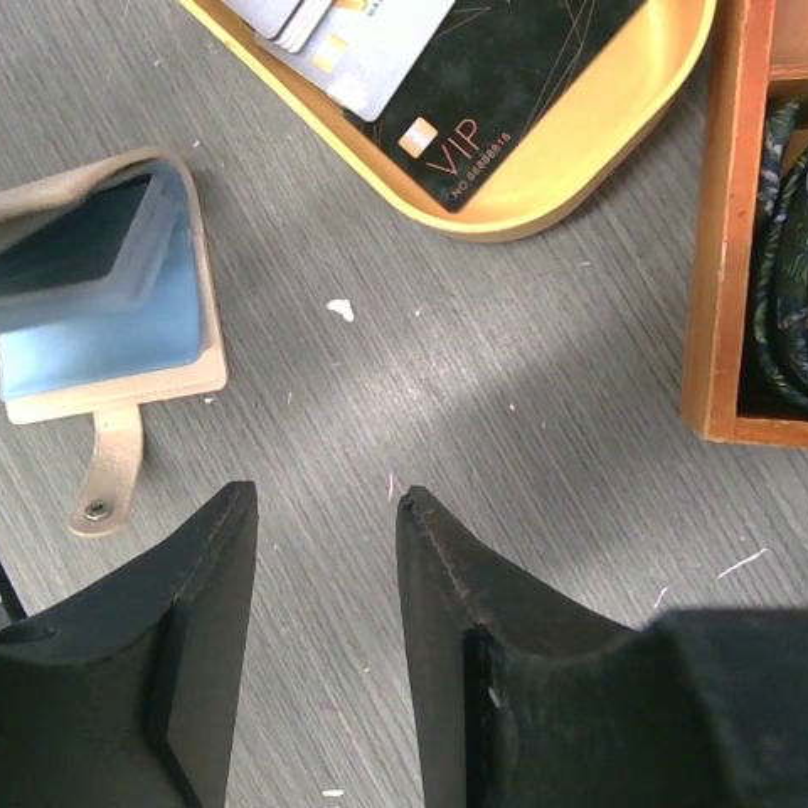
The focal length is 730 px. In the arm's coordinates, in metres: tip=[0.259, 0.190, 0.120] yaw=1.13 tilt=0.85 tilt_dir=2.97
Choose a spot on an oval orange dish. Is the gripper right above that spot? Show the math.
Oval orange dish: at (627, 145)
Where the gripper would land: (417, 445)
Gap right in the picture ~ 0.062 m
Gap up in the picture ~ 0.084 m
Picture right, in the arm's axes = (cos(yaw), sin(yaw)) = (cos(1.13), sin(1.13)) = (0.427, 0.904)
Picture up, in the arm's axes = (-sin(yaw), cos(yaw)) = (-0.904, 0.427)
Move = gap right * picture right + gap up * picture up = 0.062 * (0.427, 0.904) + 0.084 * (-0.904, 0.427) = (-0.049, 0.092) m
Target = tip + move = (0.259, 0.190) + (-0.049, 0.092) = (0.210, 0.282) m
Distance to move = sqrt((-0.049)**2 + 0.092**2) = 0.104 m
Lined up (within 0.02 m)? 0.104 >= 0.02, so no
